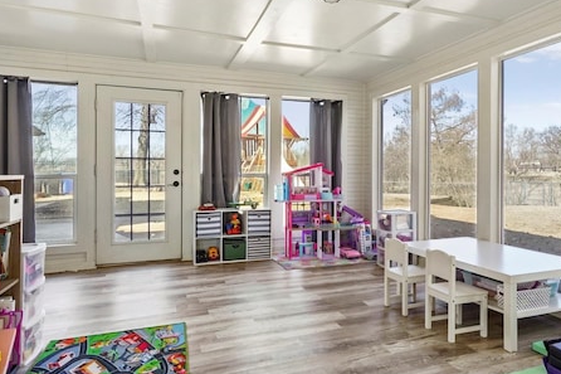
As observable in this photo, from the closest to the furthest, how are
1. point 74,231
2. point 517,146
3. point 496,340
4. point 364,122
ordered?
point 496,340 < point 517,146 < point 74,231 < point 364,122

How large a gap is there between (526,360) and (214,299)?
2475 mm

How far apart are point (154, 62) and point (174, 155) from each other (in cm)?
119

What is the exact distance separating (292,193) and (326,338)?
264cm

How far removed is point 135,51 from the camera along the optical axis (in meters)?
4.57

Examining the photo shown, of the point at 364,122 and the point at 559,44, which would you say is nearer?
the point at 559,44

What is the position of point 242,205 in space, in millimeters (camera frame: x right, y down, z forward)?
(-492, 244, 5271)

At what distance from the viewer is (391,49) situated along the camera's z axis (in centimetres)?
424

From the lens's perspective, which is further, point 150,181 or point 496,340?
point 150,181

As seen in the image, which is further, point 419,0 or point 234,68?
point 234,68

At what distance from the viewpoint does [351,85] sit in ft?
18.9

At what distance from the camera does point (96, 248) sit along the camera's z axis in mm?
4958

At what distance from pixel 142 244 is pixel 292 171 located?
2097 millimetres

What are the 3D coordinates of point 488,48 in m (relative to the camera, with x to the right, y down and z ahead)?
(2.01, -1.33, 3.52)

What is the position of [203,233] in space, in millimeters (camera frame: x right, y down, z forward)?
(-938, 569, 4963)

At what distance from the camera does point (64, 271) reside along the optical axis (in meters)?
4.78

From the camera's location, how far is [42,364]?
2517 mm

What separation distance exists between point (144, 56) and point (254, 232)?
2542mm

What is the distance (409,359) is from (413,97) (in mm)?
3325

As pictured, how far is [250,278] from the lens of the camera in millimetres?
4275

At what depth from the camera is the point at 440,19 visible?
10.8 ft

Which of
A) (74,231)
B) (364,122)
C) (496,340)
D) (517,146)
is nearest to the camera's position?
(496,340)

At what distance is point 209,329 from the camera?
2945 mm
